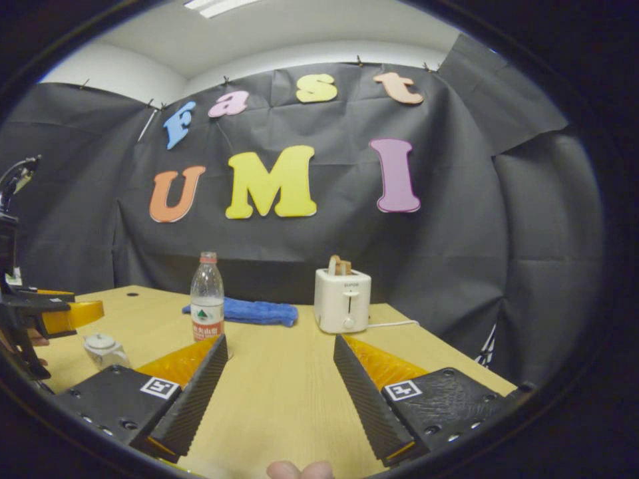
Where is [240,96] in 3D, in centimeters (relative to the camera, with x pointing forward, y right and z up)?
(92.2, -41.1, 96.0)

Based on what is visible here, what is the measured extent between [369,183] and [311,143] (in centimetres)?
30.7

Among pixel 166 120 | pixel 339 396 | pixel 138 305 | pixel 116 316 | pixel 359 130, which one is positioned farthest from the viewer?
pixel 166 120

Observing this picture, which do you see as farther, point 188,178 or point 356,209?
point 188,178

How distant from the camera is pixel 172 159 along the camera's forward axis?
89.9cm

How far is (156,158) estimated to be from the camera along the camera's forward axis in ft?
3.034

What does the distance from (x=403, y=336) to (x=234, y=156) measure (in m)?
0.981

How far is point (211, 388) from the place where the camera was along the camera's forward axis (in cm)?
8.1

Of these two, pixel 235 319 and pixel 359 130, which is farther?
pixel 359 130

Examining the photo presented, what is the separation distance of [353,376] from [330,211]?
0.656 meters

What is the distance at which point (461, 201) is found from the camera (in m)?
0.637

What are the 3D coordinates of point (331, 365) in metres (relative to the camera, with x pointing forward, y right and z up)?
(0.337, 0.034, -0.266)

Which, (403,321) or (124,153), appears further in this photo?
(124,153)

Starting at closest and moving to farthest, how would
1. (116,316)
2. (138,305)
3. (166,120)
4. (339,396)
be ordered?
(339,396)
(116,316)
(138,305)
(166,120)

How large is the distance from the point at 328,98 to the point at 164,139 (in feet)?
3.399

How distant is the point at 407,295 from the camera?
2.202ft

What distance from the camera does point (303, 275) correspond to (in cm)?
72.6

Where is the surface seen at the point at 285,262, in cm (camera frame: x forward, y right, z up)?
(72.9, -11.8, -9.1)

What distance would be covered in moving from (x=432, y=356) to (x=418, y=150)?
75.3 centimetres

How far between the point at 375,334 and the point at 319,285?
0.699 ft

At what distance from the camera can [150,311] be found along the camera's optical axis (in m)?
0.483

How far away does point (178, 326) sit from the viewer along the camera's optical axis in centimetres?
41.4

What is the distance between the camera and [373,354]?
113 mm
